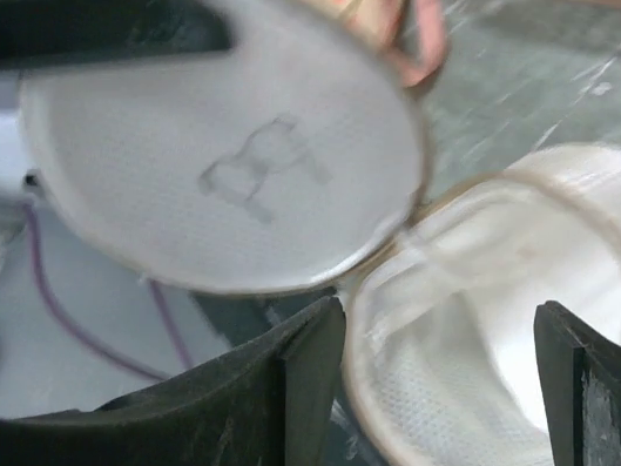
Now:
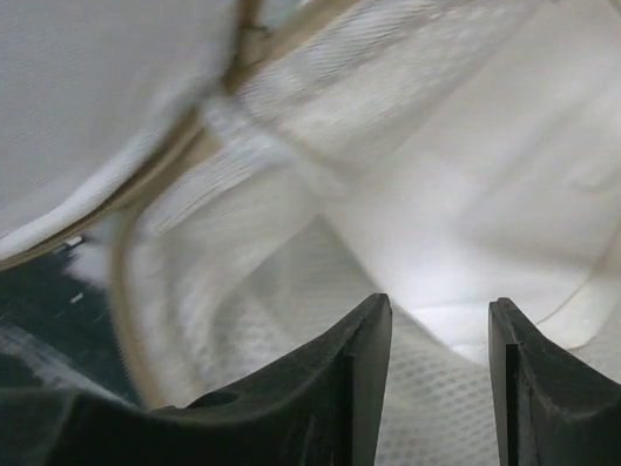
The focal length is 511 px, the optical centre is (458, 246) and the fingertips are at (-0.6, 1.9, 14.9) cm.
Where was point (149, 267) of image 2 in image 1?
[363, 306]
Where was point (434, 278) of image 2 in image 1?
[515, 354]
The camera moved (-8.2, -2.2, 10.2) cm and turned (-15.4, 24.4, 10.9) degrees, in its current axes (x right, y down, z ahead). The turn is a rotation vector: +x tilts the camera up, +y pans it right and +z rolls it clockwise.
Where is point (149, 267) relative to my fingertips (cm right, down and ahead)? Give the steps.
Match in image 1: (363, 306)
Lens distortion: small
Without the rotation = (363, 306) rotated by (15.4, -24.4, -10.9) degrees = (104, 209)
Disparity in y = 209 − 267 = -58 px
Pixels from centre = 209 − 246 = -37 px
Depth = (focal length × move down − pixels from centre × move ahead) ÷ disparity = (511 × (-2.2) − (-37) × 10.2) ÷ (-58) = (-1124.2 − (-377.4)) ÷ (-58) = -746.8 ÷ (-58) = 12.9 cm
Right of the camera = (x − centre x) × depth ÷ focal length = (149 − 458) × 12.9 ÷ 511 = -7.8 cm
Down from the camera = (y − centre y) × depth ÷ focal length = (267 − 246) × 12.9 ÷ 511 = 0.5 cm
From the fingertips = (right, down, depth) − fingertips = (-7.8, 0.5, 12.9) − (-0.6, 1.9, 14.9) = (-7.2, -1.4, -2.0) cm
Would the fingertips close on that exact spot? no
